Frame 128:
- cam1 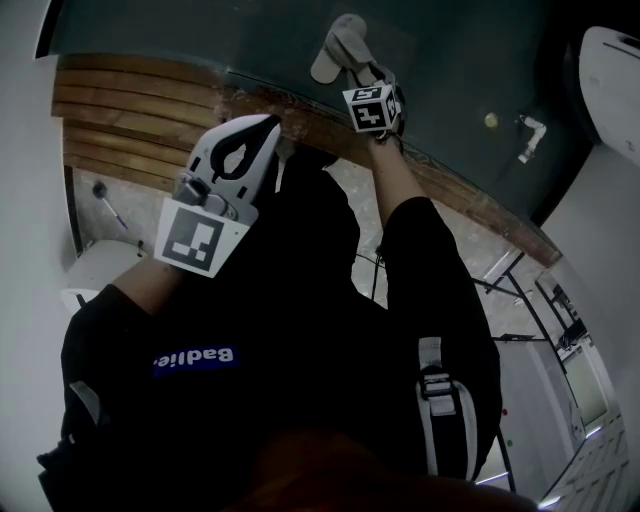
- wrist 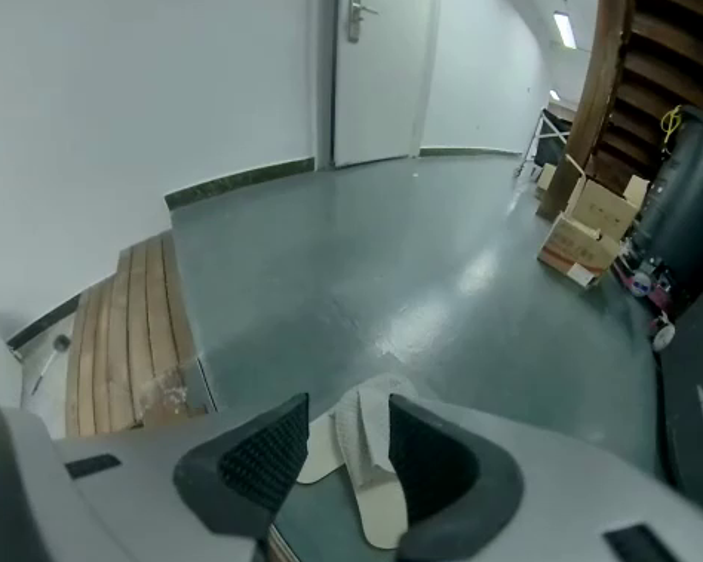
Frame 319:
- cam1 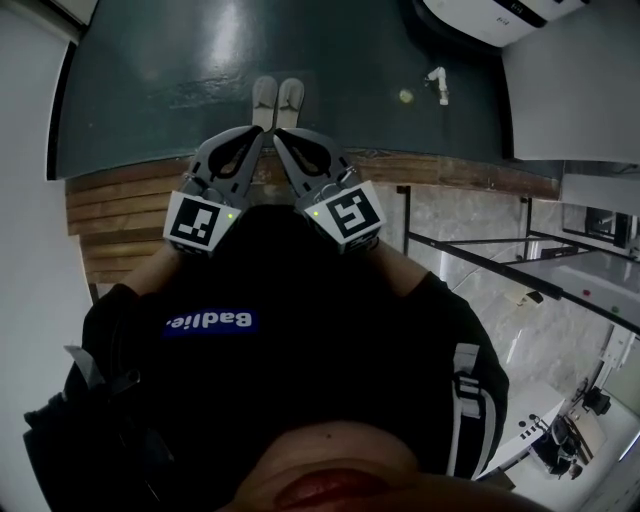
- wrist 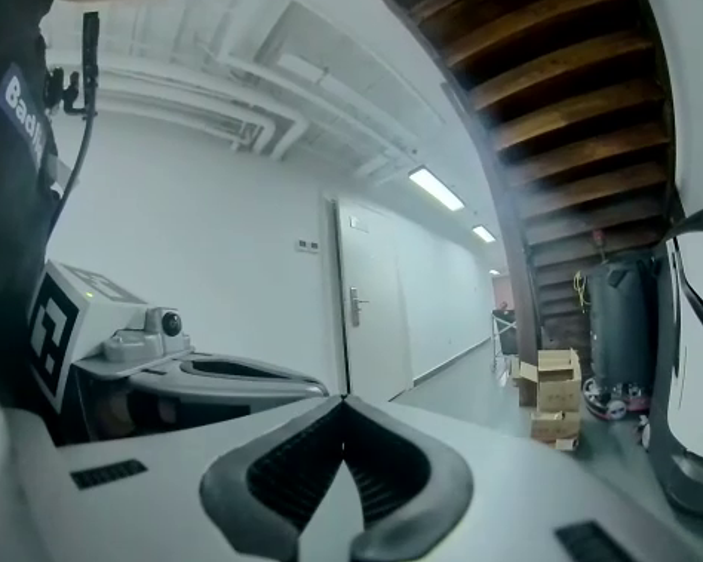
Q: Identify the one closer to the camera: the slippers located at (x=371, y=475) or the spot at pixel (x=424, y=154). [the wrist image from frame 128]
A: slippers located at (x=371, y=475)
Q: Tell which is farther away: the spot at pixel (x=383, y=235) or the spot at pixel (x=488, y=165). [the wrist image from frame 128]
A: spot at pixel (x=488, y=165)
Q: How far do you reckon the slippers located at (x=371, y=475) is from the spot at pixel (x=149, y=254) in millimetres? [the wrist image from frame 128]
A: 1231
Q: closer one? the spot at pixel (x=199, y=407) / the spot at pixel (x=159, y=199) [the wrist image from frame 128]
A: spot at pixel (x=199, y=407)
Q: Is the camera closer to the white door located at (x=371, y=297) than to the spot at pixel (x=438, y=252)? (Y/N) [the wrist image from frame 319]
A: Y.
